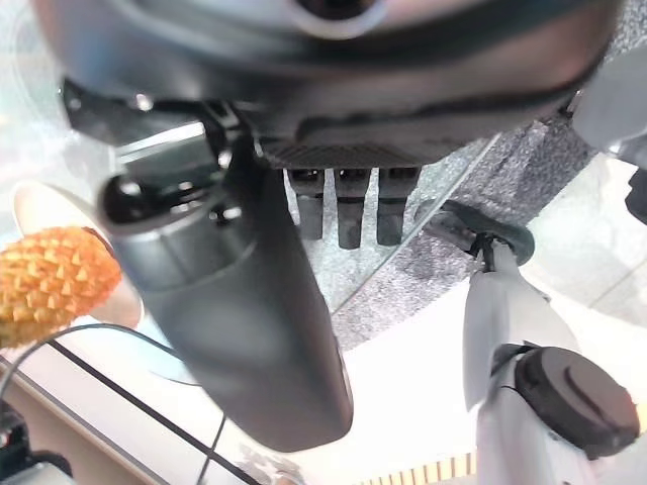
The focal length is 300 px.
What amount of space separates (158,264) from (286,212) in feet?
0.086

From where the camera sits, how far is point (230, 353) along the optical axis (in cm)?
6.4

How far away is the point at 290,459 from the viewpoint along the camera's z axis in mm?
1259

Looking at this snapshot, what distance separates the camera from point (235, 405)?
0.244 ft

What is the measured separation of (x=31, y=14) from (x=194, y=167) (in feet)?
1.015

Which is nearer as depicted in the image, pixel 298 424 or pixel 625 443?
pixel 298 424

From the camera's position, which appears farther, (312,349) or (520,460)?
(520,460)

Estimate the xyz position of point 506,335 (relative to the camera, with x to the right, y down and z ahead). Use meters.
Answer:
(0.159, 0.073, 0.264)

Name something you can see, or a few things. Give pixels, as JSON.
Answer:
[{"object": "pineapple", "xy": [51, 284]}]

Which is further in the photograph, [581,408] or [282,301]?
[581,408]

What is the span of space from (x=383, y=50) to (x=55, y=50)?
0.047 meters

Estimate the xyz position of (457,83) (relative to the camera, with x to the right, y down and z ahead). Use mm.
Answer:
(19, -24, 43)

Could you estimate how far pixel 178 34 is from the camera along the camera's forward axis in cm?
3.8

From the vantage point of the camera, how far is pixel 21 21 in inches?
8.95

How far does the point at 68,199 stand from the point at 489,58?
1.113 ft

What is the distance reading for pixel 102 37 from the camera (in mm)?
40

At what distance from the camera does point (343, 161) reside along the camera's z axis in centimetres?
7.2

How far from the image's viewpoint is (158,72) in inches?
1.68
